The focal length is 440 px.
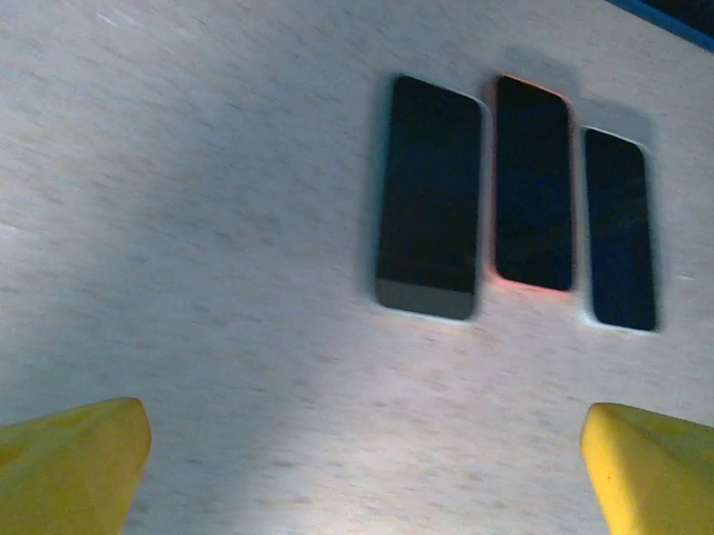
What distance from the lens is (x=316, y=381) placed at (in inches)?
8.65

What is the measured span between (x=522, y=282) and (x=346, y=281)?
113 mm

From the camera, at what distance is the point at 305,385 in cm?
21.7

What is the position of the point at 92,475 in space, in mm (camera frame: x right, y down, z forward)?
(-47, 37, 76)

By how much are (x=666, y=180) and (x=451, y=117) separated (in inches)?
8.51

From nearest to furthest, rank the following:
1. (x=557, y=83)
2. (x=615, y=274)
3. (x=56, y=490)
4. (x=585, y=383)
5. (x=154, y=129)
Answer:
(x=56, y=490) < (x=154, y=129) < (x=585, y=383) < (x=615, y=274) < (x=557, y=83)

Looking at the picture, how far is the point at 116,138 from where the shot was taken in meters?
0.211

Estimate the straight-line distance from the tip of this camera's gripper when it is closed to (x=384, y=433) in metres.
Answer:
0.144

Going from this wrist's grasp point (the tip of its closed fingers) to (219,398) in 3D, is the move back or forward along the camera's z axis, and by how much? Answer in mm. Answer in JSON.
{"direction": "forward", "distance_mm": 109}

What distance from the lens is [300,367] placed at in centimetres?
21.9

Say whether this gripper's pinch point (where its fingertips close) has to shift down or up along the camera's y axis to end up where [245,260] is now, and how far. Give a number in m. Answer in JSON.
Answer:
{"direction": "up", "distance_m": 0.038}

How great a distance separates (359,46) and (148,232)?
0.174 m

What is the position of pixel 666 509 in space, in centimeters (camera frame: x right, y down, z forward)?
(4.9, 3.9, 6.9)

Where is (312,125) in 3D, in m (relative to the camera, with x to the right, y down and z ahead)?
(-0.025, -0.082, 0.251)

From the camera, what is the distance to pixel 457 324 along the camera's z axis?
256 mm

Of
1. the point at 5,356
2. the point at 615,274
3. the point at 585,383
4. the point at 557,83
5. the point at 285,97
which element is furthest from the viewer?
the point at 557,83

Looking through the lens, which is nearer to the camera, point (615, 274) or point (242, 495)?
point (242, 495)

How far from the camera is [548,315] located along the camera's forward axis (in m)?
0.282

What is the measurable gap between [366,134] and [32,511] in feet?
0.775

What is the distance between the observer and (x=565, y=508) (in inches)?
10.05

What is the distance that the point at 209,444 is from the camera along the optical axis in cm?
19.6

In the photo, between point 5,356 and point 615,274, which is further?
point 615,274

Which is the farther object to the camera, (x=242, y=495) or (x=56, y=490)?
(x=242, y=495)

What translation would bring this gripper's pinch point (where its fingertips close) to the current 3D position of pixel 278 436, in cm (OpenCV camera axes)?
(-3.9, 4.7, 11.4)

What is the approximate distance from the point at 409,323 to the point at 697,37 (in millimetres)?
442

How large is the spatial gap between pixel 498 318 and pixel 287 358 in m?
0.133

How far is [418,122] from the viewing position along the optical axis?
10.55 inches
